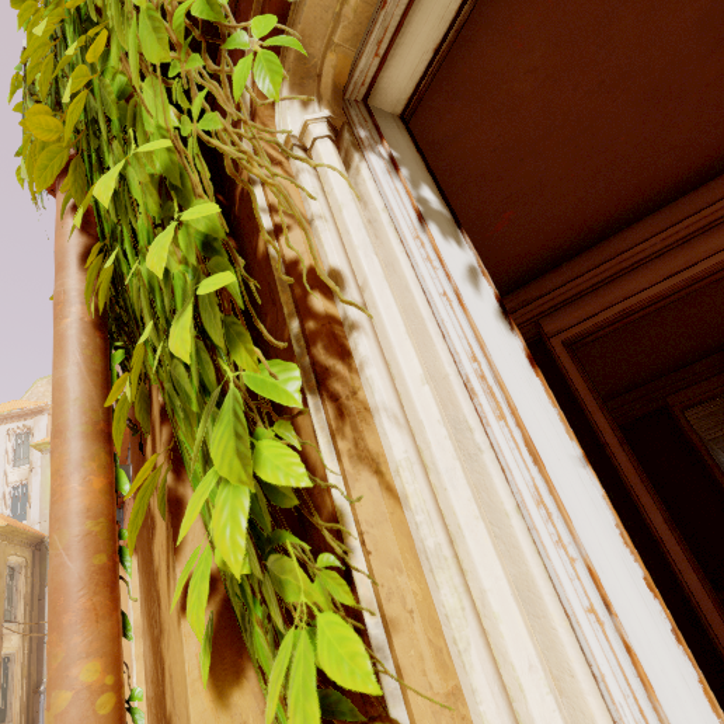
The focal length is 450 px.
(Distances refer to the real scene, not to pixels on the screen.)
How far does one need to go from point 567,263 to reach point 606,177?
0.93 meters

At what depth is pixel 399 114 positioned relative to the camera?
5.85 ft

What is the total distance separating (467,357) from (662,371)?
9.04 meters

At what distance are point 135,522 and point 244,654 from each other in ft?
1.39

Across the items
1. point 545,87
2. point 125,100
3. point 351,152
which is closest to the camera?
point 125,100

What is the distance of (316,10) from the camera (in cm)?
160

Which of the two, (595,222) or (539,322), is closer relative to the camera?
(595,222)

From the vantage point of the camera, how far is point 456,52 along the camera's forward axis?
7.69 feet

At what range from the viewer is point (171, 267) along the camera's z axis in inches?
45.9

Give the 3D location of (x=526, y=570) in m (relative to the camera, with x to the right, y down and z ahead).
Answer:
(0.36, 0.45, 0.93)

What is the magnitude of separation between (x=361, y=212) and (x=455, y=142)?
169cm

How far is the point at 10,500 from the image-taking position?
1167 inches

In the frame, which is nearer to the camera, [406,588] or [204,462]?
[406,588]

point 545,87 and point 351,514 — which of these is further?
point 545,87

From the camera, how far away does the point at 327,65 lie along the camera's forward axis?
1655mm

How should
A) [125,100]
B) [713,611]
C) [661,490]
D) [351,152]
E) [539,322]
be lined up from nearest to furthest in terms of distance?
[125,100], [351,152], [713,611], [539,322], [661,490]

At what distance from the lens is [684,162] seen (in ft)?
11.6

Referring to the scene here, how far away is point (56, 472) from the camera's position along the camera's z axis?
1.26 meters

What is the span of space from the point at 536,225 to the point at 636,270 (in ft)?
3.54

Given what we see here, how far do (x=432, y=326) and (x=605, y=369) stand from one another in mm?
7185

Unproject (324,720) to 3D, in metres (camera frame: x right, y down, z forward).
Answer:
(-0.09, 0.89, 1.07)

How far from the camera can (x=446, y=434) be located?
3.44 feet

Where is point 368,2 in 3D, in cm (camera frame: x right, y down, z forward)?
(3, -117, 153)
